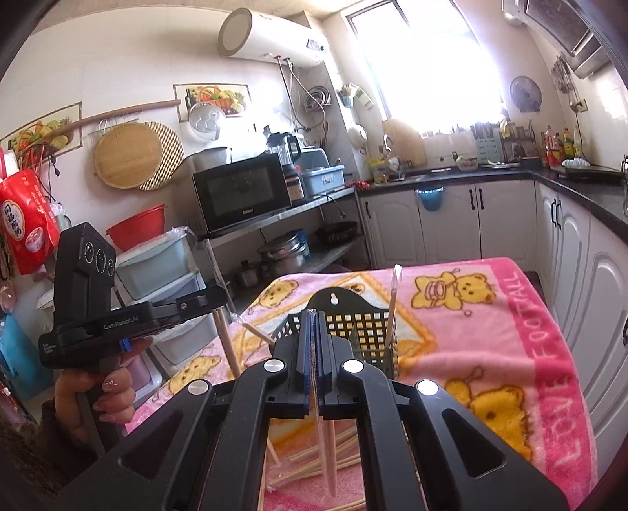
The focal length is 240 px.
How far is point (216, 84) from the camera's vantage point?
3.970 feet

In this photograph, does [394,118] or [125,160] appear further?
[394,118]

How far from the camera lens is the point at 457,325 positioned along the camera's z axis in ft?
1.28

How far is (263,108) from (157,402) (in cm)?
182.9

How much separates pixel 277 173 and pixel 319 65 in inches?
58.06

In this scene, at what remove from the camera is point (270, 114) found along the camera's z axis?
157.0 cm

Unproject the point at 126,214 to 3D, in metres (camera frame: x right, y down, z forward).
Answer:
(-0.888, -0.215, 0.887)

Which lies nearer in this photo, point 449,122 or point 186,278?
point 186,278

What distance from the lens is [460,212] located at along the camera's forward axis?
50.44 inches

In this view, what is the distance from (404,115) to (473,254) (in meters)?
1.36

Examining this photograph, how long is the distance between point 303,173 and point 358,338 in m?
1.21

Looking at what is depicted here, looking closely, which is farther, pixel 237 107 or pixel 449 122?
pixel 449 122

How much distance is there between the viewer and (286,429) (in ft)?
0.96

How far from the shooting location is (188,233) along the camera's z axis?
876 mm

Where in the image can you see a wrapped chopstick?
(325, 444)

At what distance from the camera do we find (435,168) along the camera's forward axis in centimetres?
173.5

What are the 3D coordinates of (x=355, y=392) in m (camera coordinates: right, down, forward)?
(0.015, 0.045, 0.072)

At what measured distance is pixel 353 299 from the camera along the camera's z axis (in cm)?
33.9
